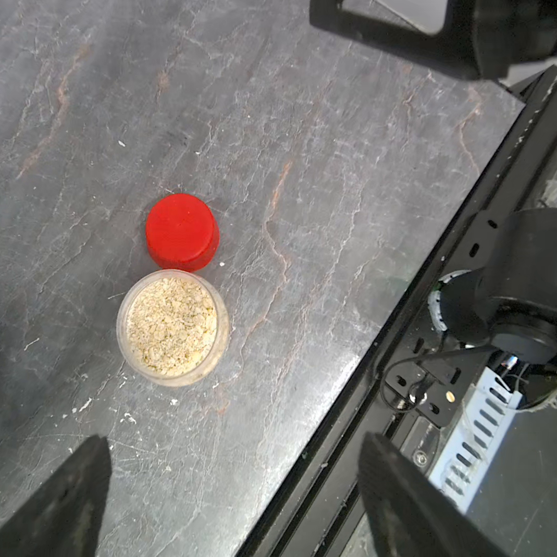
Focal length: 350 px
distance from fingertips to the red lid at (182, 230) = 24.4 centimeters
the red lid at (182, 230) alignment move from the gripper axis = 4.7 centimeters left and 4.5 centimeters down
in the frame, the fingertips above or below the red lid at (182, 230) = below
